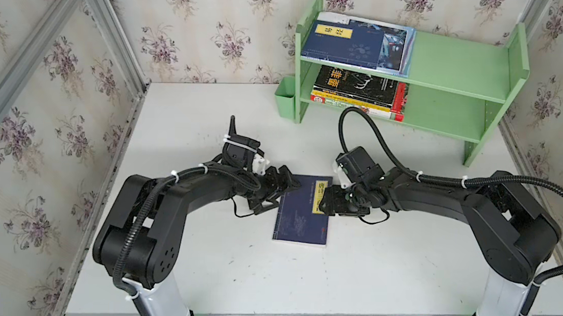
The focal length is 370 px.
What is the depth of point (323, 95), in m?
0.996
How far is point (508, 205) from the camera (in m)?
0.552
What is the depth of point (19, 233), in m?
0.751
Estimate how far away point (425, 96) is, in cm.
104.1
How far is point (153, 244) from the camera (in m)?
0.481
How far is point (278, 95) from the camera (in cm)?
108.1
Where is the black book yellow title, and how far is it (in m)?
(344, 82), 0.997 m
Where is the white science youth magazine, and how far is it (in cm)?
(396, 48), 93.8 cm
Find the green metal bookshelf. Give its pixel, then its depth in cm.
(449, 86), 85.2 cm
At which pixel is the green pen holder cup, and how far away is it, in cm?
(285, 98), 107.7 cm
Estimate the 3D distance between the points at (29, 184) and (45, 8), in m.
0.390
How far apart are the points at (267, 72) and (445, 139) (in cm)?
60.2
